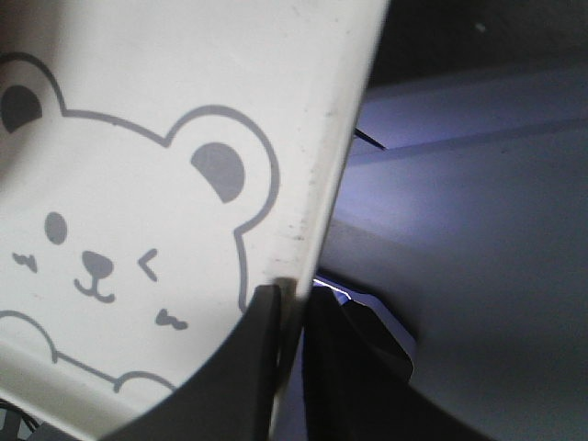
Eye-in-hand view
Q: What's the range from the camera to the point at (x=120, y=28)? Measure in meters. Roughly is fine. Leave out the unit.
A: 0.12
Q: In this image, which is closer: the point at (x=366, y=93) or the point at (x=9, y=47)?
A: point at (x=9, y=47)
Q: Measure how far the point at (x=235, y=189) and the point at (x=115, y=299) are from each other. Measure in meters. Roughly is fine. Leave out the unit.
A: 0.06
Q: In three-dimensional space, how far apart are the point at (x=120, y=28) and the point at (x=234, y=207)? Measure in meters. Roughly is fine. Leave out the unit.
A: 0.06
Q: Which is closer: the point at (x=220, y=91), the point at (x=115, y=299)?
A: point at (x=220, y=91)
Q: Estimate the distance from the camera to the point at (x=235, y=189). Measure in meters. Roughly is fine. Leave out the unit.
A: 0.12
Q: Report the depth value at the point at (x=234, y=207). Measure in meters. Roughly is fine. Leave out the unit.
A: 0.12
